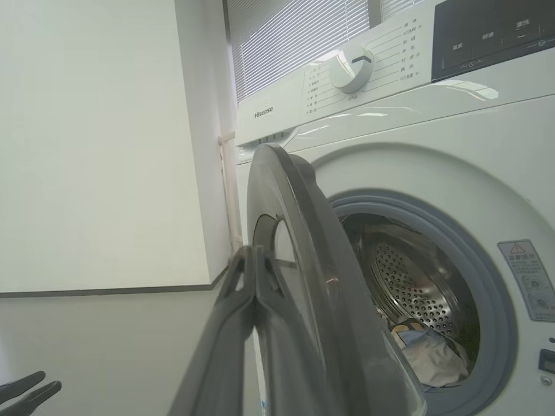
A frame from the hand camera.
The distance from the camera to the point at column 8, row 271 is 1.6 m.
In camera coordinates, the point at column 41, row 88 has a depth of 1.6 m.
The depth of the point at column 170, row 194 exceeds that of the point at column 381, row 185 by 1.4 m.
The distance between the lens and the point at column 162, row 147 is 1.6 m.
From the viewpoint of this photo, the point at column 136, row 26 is 1.5 m away.
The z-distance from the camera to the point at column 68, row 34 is 1.5 m.
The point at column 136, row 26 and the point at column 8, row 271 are 1.7 m apart.
